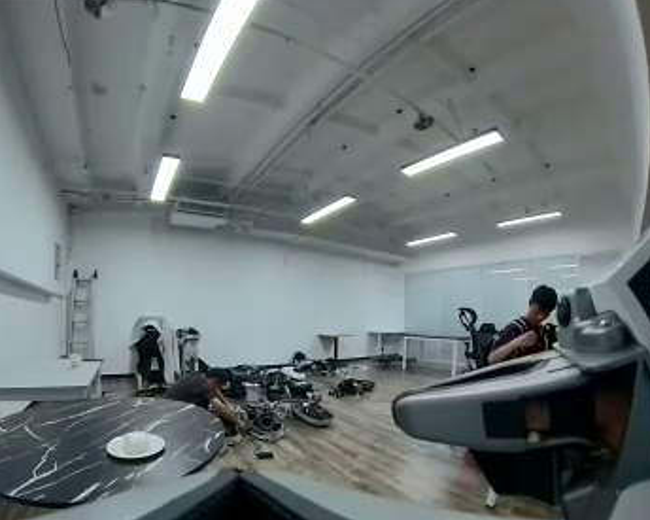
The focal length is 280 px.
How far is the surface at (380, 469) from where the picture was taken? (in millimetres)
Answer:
1732 millimetres
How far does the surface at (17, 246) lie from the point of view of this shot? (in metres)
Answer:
1.684 metres
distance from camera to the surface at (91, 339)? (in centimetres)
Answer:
351.1 centimetres
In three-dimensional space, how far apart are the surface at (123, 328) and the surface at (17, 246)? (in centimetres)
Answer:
269.6 centimetres
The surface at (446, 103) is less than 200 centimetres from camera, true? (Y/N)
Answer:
N
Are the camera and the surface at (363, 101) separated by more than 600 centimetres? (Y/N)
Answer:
N
